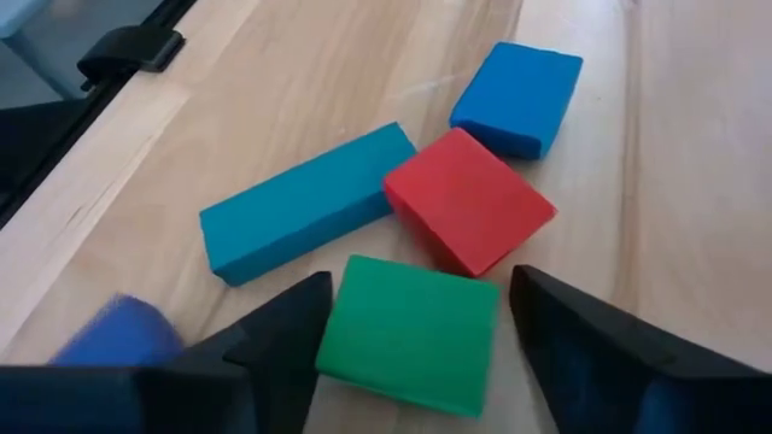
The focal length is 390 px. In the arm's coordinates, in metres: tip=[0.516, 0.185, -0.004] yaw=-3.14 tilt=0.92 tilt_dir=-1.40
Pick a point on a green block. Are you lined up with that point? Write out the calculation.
Green block: at (410, 332)
Spot straight below the gripper: (425, 284)
Gap right in the image ≈ -0.001 m
Gap up in the image ≈ -0.019 m
Image right, in the arm's axes = (cos(yaw), sin(yaw)) = (cos(-3.14), sin(-3.14)) = (-1.000, -0.002)
Image up, in the arm's axes = (-sin(yaw), cos(yaw)) = (0.002, -1.000)
Move = gap right × image right + gap up × image up = -0.001 × (-1.000, -0.002) + (-0.019) × (0.002, -1.000) = (0.001, 0.019) m
Target = tip + move = (0.516, 0.185) + (0.001, 0.019) = (0.517, 0.204) m
Distance to move = √(0.001² + 0.019²) = 0.019 m
Lined up (within 0.02 m)? 0.019 < 0.02, so yes
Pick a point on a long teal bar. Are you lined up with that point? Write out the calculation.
Long teal bar: at (306, 201)
Spot straight below the gripper: (425, 284)
Gap right in the image ≈ -0.030 m
Gap up in the image ≈ 0.019 m
Image right, in the arm's axes = (cos(yaw), sin(yaw)) = (cos(-3.14), sin(-3.14)) = (-1.000, -0.002)
Image up, in the arm's axes = (-sin(yaw), cos(yaw)) = (0.002, -1.000)
Move = gap right × image right + gap up × image up = -0.030 × (-1.000, -0.002) + 0.019 × (0.002, -1.000) = (0.030, -0.019) m
Target = tip + move = (0.516, 0.185) + (0.030, -0.019) = (0.546, 0.166) m
Distance to move = √(0.030² + (-0.019)²) = 0.036 m
Lined up (within 0.02 m)? 0.036 ≥ 0.02, so no
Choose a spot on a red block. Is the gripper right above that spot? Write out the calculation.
Red block: at (469, 198)
Spot straight below the gripper: (425, 284)
Gap right in the image ≈ 0.014 m
Gap up in the image ≈ 0.012 m
Image right, in the arm's axes = (cos(yaw), sin(yaw)) = (cos(-3.14), sin(-3.14)) = (-1.000, -0.002)
Image up, in the arm's axes = (-sin(yaw), cos(yaw)) = (0.002, -1.000)
Move = gap right × image right + gap up × image up = 0.014 × (-1.000, -0.002) + 0.012 × (0.002, -1.000) = (-0.014, -0.012) m
Target = tip + move = (0.516, 0.185) + (-0.014, -0.012) = (0.502, 0.173) m
Distance to move = √((-0.014)² + (-0.012)²) = 0.018 m
Lined up (within 0.02 m)? 0.018 < 0.02, so yes
